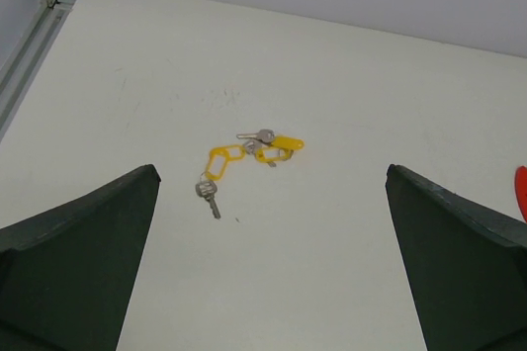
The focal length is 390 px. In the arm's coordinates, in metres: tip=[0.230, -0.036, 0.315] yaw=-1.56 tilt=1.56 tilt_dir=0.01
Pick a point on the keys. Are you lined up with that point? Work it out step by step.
Keys: at (266, 136)
Where the gripper would land if it went straight down: (218, 334)
Gap right in the image ≈ 0.044 m
Gap up in the image ≈ 0.252 m
Image right, in the arm's axes = (cos(yaw), sin(yaw)) = (cos(-1.56), sin(-1.56)) = (0.011, -1.000)
Image up, in the arm's axes = (-sin(yaw), cos(yaw)) = (1.000, 0.011)
Move = gap right × image right + gap up × image up = 0.044 × (0.011, -1.000) + 0.252 × (1.000, 0.011) = (0.252, -0.041) m
Target = tip + move = (0.230, -0.036) + (0.252, -0.041) = (0.482, -0.077) m
Distance to move = √(0.252² + (-0.041)²) = 0.255 m
Lined up (within 0.02 m)? 0.255 ≥ 0.02, so no
